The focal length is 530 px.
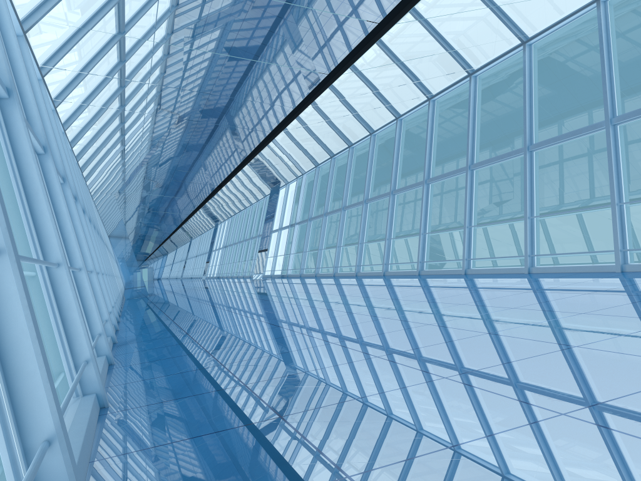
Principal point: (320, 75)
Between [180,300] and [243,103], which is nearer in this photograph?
[243,103]

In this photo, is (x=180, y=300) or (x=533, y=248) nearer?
(x=533, y=248)

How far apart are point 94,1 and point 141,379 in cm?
459

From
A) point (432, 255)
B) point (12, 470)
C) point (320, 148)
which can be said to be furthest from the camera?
point (12, 470)

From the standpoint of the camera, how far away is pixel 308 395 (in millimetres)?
3148

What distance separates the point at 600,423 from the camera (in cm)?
214

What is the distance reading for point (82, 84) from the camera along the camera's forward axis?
1000 cm

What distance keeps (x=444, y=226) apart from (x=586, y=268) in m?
31.7

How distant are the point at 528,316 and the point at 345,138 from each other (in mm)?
12267

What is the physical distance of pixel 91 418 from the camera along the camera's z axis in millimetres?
2985

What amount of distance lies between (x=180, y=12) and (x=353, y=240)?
31.2 meters

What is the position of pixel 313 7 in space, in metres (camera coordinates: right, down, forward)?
(-0.09, -0.86, 6.73)

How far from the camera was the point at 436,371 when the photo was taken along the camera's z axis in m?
3.31

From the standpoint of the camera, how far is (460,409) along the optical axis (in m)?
2.53

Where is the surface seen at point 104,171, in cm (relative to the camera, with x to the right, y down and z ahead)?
(-738, 329, 1807)

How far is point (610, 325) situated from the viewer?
403cm

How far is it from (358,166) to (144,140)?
27.8 metres

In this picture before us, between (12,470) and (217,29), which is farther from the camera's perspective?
(12,470)

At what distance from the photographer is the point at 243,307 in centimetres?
1004

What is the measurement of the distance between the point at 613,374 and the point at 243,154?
12.2 m

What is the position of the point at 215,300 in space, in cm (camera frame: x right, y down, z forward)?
(-262, 563, 1322)

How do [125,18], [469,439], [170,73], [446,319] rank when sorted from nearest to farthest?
[469,439]
[446,319]
[125,18]
[170,73]

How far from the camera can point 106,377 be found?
15.0 ft
